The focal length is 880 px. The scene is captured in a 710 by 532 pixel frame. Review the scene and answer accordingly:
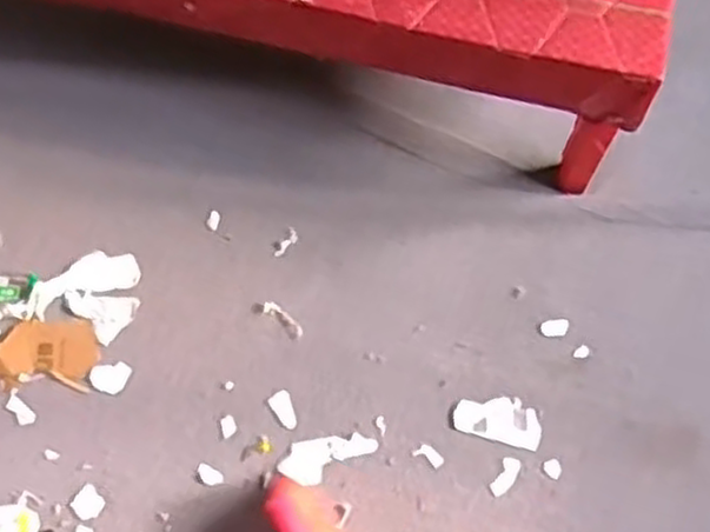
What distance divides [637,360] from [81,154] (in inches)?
36.11

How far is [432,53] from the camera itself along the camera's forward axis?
41.83 inches

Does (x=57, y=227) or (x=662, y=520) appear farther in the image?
(x=57, y=227)

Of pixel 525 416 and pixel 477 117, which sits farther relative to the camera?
pixel 477 117

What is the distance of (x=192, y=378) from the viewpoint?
1250 millimetres

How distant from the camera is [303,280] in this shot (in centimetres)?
131.7

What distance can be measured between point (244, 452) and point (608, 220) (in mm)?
630

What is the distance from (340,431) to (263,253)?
0.29m

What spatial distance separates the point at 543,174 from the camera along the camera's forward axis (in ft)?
4.51

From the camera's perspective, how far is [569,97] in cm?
107.9

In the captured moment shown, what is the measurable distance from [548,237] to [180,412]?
59.6 cm

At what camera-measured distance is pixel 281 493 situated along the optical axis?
1105 millimetres

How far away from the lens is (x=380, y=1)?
105.6 cm

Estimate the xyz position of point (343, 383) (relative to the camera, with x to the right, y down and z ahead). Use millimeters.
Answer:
(-17, 168, 1262)

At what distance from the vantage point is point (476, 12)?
105.9 cm

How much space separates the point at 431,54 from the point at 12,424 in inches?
30.19

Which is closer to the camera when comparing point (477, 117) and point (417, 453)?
point (417, 453)

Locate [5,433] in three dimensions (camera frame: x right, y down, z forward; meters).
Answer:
(-0.491, 0.236, 1.229)

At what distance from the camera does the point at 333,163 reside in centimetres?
139.4

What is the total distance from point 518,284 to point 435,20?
438 mm

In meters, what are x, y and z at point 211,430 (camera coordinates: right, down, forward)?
(-0.200, 0.229, 1.226)
